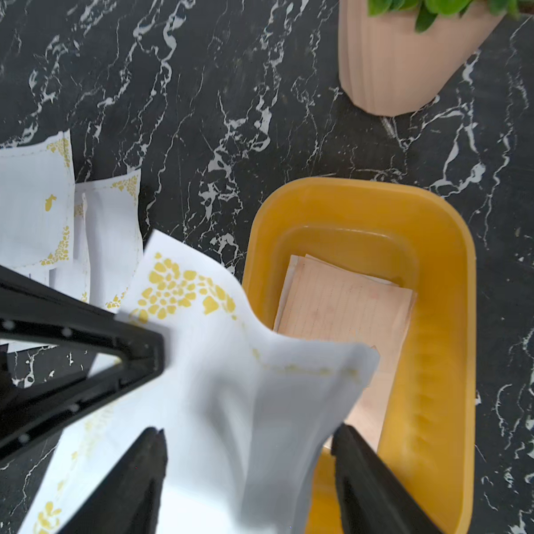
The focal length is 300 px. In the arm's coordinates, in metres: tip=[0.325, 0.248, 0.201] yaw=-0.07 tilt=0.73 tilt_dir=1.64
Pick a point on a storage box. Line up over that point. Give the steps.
Storage box: at (451, 323)
Spot straight below the gripper: (276, 386)
Gap right in the image: about 0.132 m
Gap up in the image: about 0.048 m
Image right, in the arm's axes = (cos(yaw), sin(yaw)) = (cos(-0.07), sin(-0.07)) = (0.998, -0.070)
Image up, in the arm's axes = (-sin(yaw), cos(yaw)) = (0.070, 0.998)
Move = gap right * image right + gap up * image up = 0.132 * (0.998, -0.070) + 0.048 * (0.070, 0.998) = (0.135, 0.039) m
Target = tip + move = (0.325, 0.248) + (0.135, 0.039) = (0.460, 0.287) m
Length of the move = sqrt(0.135^2 + 0.039^2) = 0.141 m
Lined up to begin with (within 0.02 m)? 0.141 >= 0.02, so no
